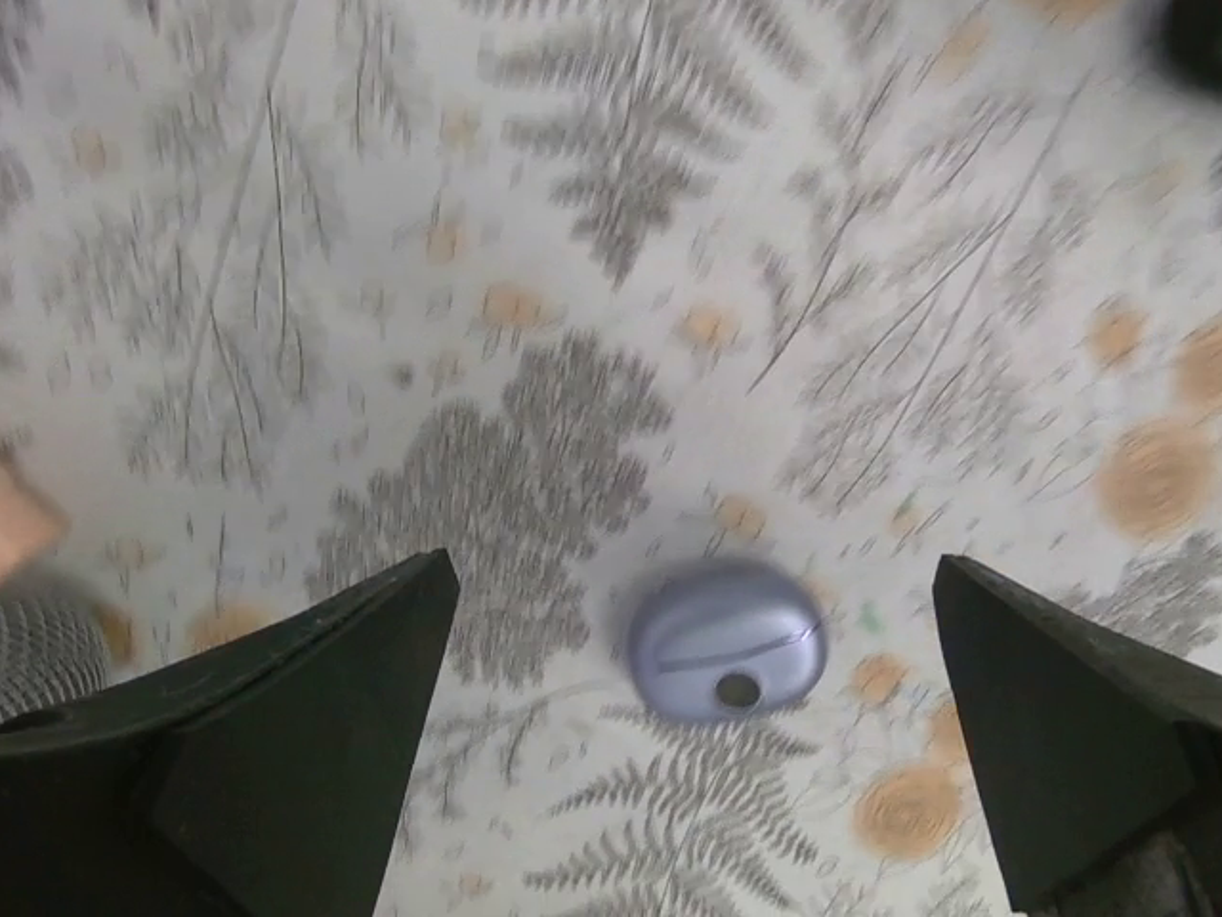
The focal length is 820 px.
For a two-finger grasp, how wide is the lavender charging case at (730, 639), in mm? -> Roughly 60 millimetres
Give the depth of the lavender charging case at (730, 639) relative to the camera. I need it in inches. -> Roughly 9.8 inches
